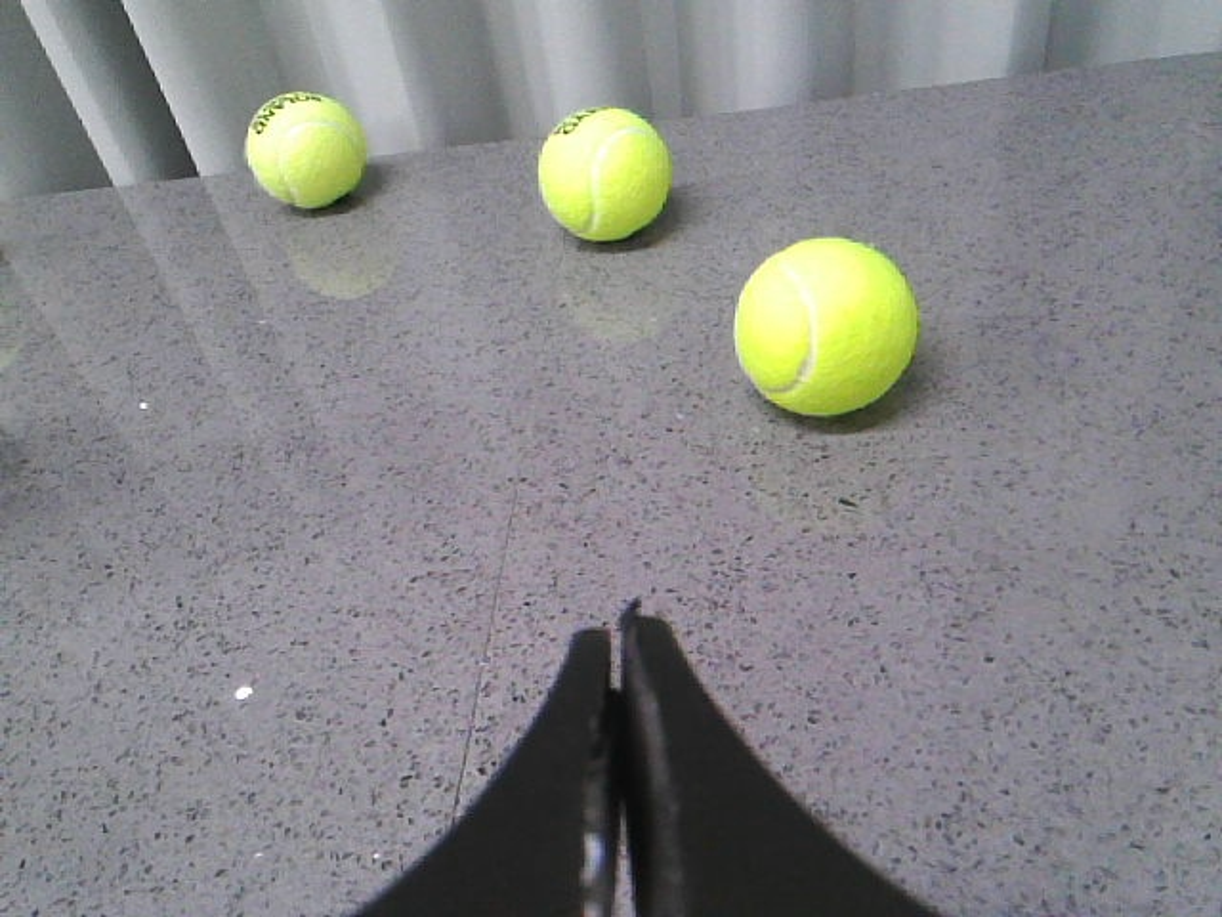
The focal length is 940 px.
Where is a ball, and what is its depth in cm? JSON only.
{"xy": [825, 316], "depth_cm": 33.1}
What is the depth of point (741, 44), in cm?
59.9
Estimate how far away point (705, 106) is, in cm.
63.4
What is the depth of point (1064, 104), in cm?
54.4
